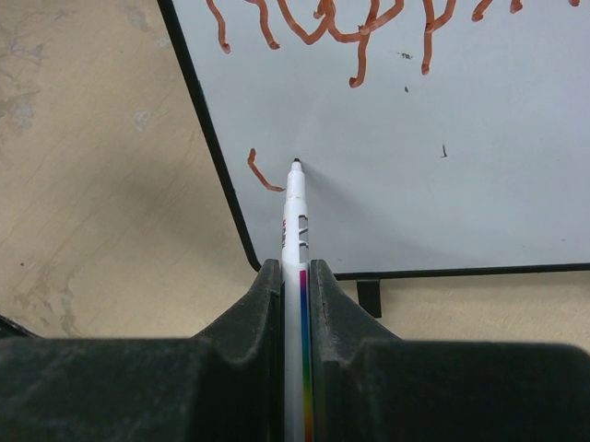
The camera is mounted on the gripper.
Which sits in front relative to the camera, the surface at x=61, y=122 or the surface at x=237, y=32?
The surface at x=237, y=32
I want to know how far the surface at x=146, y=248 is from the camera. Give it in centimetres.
29 cm
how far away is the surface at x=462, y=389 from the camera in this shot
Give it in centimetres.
3 cm
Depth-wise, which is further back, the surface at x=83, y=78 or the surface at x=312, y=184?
The surface at x=83, y=78
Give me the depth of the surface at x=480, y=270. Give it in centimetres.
22 cm
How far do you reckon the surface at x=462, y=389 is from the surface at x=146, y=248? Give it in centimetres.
29 cm
